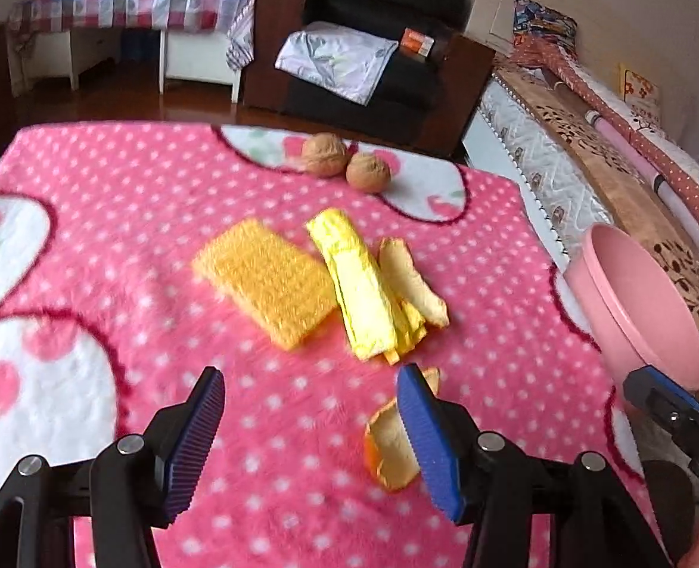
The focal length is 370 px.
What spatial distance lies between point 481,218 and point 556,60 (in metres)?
1.416

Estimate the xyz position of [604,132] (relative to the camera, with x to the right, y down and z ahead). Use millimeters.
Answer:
(840, -478, 904)

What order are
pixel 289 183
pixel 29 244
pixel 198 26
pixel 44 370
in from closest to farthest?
1. pixel 44 370
2. pixel 29 244
3. pixel 289 183
4. pixel 198 26

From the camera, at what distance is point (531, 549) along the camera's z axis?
0.474 feet

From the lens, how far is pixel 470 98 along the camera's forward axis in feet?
4.155

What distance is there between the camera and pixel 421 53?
1399 mm

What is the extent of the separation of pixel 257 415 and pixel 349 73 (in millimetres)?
1323

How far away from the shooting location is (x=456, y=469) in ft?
0.234

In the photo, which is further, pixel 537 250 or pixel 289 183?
pixel 537 250

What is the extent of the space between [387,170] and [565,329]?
19.7 cm

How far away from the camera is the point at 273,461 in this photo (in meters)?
0.150

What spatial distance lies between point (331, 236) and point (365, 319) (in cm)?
5.5

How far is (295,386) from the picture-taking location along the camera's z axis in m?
0.179

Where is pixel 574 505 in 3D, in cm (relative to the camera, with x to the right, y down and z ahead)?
(4.9, 4.7, 5.7)

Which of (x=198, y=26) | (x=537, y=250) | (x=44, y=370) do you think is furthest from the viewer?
(x=198, y=26)

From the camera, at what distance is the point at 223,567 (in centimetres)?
11.1

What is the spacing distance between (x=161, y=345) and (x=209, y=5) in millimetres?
1459

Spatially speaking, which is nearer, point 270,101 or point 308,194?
point 308,194

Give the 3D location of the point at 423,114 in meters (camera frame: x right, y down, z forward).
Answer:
(0.309, -0.672, 1.338)

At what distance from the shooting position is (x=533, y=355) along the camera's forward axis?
0.238 m

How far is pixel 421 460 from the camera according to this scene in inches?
3.61

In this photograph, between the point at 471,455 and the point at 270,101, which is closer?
the point at 471,455

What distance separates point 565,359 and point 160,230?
305 millimetres
